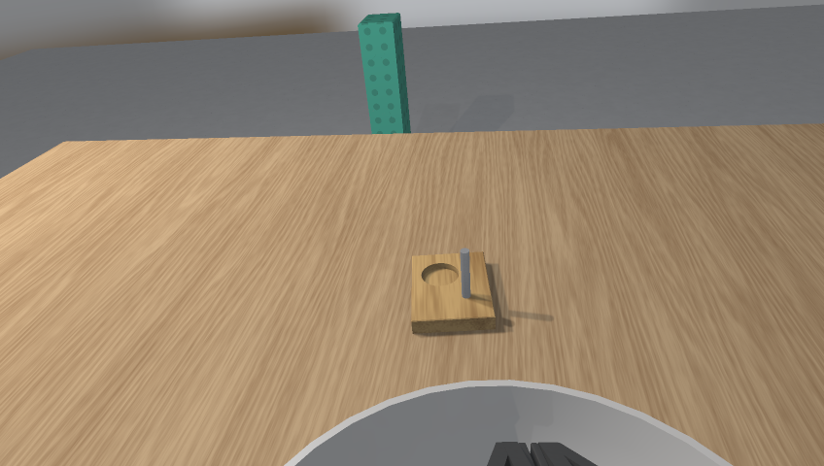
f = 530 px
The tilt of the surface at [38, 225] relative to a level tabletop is 0°.
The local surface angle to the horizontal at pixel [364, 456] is 61°.
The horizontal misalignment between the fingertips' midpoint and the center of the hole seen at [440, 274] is 22cm.
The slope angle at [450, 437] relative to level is 60°.
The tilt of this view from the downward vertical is 57°.
